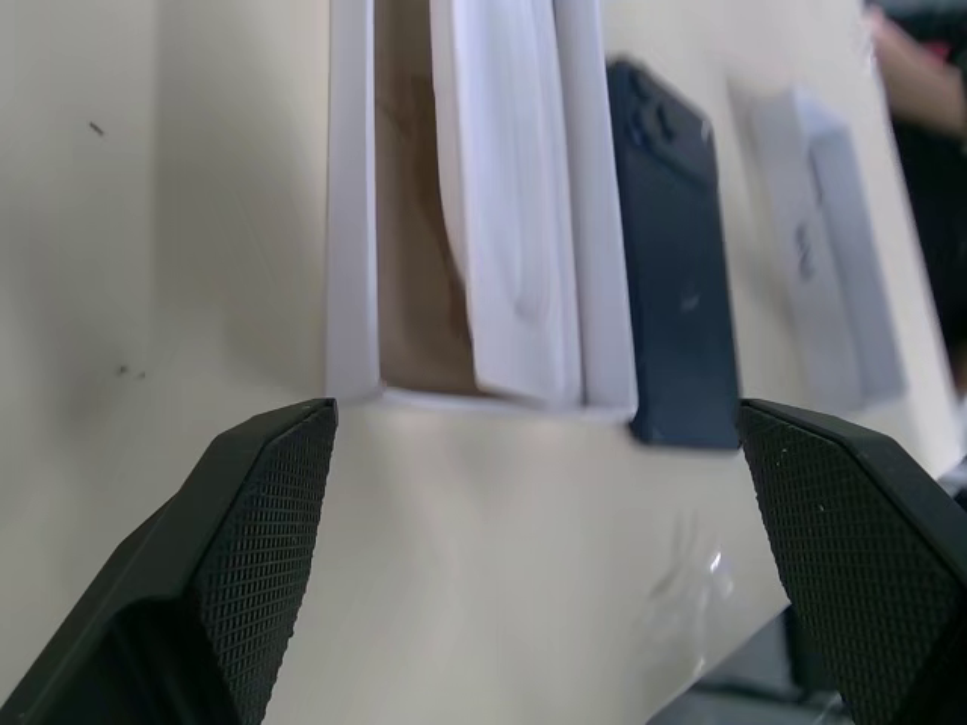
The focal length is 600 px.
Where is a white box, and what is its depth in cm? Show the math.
Location: (797, 169)
Opposite edges: (793, 89), (861, 408)
Span in pixels = √((861 - 793)² + (408 - 89)²) = 326 px
Real span ≈ 19.5 cm
Distance from the camera = focal length · real span / span in pixels = 600 · 19.5 / 326 = 35.9 cm
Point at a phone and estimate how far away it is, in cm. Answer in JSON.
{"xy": [680, 295], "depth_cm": 23.8}
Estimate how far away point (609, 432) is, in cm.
20.0
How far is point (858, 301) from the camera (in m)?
0.349
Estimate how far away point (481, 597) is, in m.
0.153
